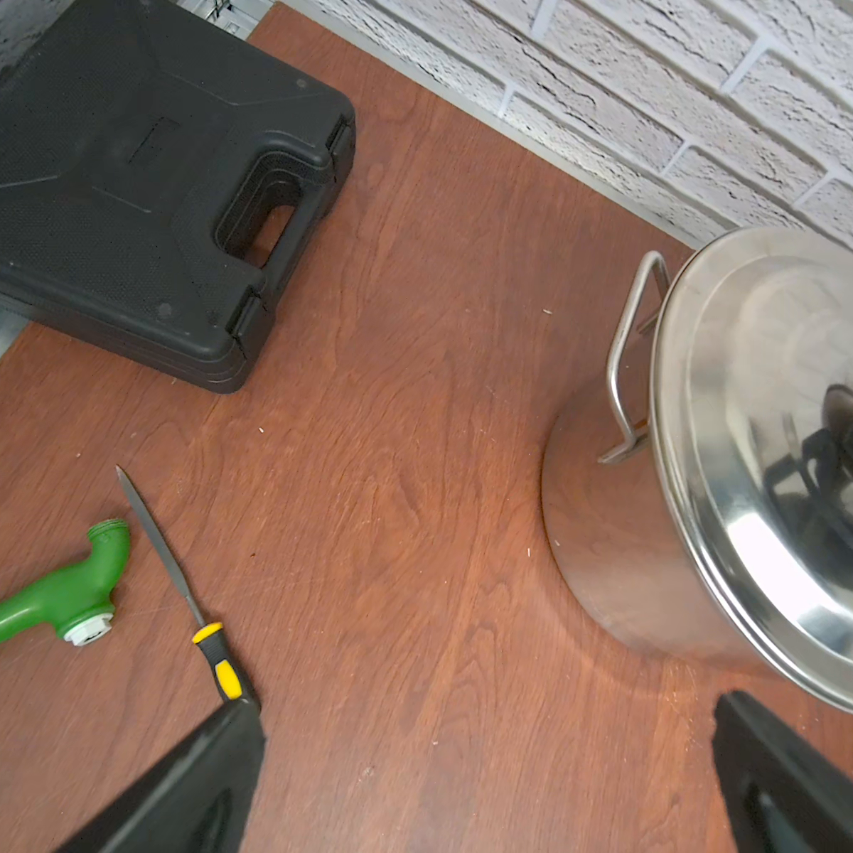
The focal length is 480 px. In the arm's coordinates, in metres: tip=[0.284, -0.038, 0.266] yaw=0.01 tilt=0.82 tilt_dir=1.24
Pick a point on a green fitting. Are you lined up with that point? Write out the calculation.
Green fitting: at (33, 605)
Going straight down, the gripper lands at: (365, 626)
Offset right in the image ≈ -0.176 m
Offset up in the image ≈ 0.016 m
Image right, in the arm's axes = (cos(yaw), sin(yaw)) = (cos(0.01), sin(0.01)) = (1.000, 0.010)
Image up, in the arm's axes = (-sin(yaw), cos(yaw)) = (-0.010, 1.000)
Move = offset right * image right + offset up * image up = -0.176 * (1.000, 0.010) + 0.016 * (-0.010, 1.000) = (-0.176, 0.014) m
Target = tip + move = (0.284, -0.038) + (-0.176, 0.014) = (0.108, -0.024) m
Length of the move = sqrt((-0.176)^2 + 0.014^2) = 0.177 m
Lined up (within 0.02 m)? 0.177 >= 0.02, so no
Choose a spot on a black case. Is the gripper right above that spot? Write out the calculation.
Black case: at (114, 185)
Going straight down, the gripper lands at: (365, 626)
Offset right in the image ≈ -0.166 m
Offset up in the image ≈ 0.235 m
Image right, in the arm's axes = (cos(yaw), sin(yaw)) = (cos(0.01), sin(0.01)) = (1.000, 0.010)
Image up, in the arm's axes = (-sin(yaw), cos(yaw)) = (-0.010, 1.000)
Move = offset right * image right + offset up * image up = -0.166 * (1.000, 0.010) + 0.235 * (-0.010, 1.000) = (-0.168, 0.233) m
Target = tip + move = (0.284, -0.038) + (-0.168, 0.233) = (0.116, 0.195) m
Length of the move = sqrt((-0.168)^2 + 0.233^2) = 0.287 m
Lined up (within 0.02 m)? 0.287 >= 0.02, so no
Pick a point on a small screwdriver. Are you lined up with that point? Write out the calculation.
Small screwdriver: at (188, 591)
Going straight down, the gripper lands at: (365, 626)
Offset right in the image ≈ -0.107 m
Offset up in the image ≈ 0.022 m
Image right, in the arm's axes = (cos(yaw), sin(yaw)) = (cos(0.01), sin(0.01)) = (1.000, 0.010)
Image up, in the arm's axes = (-sin(yaw), cos(yaw)) = (-0.010, 1.000)
Move = offset right * image right + offset up * image up = -0.107 * (1.000, 0.010) + 0.022 * (-0.010, 1.000) = (-0.107, 0.021) m
Target = tip + move = (0.284, -0.038) + (-0.107, 0.021) = (0.177, -0.017) m
Length of the move = sqrt((-0.107)^2 + 0.021^2) = 0.109 m
Lined up (within 0.02 m)? 0.109 >= 0.02, so no
